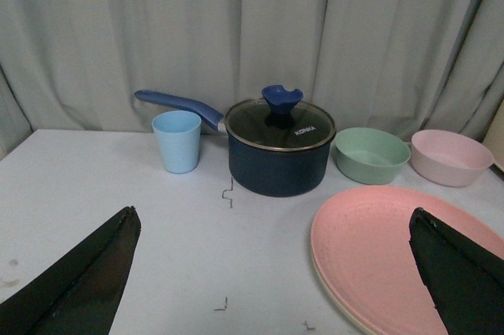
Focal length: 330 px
[request] If the end effector should aim straight at the pink plate located at (364, 259), what in-plane move is needed?
[reply] Right 14.1 centimetres / down 24.6 centimetres
[request] Forward gap along the gripper's axis between gripper tips and the pink plate located at (364, 259)?
[reply] 18.9 centimetres
